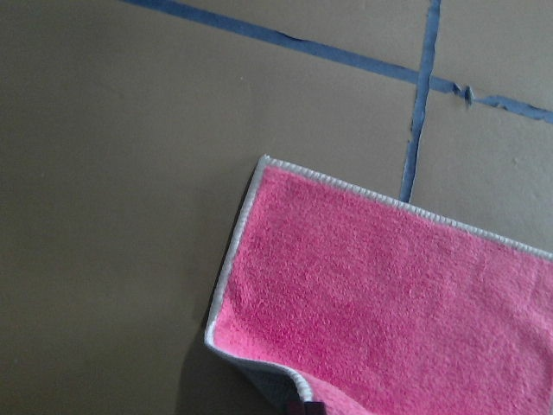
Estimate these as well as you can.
1. Depth of the spot at pixel x=8, y=251 from the viewer (m)? Number only.
0.239
2. Give me the range from the camera to the spot at pixel x=15, y=187. In m, please. Number only.
0.243
3. Please verify whether the lens is less than 0.1 m from the spot at pixel x=78, y=243. Reply YES or NO.
NO
4. For the log: distance between the spot at pixel x=348, y=164 and the spot at pixel x=498, y=345 (m)? Number only.
0.162
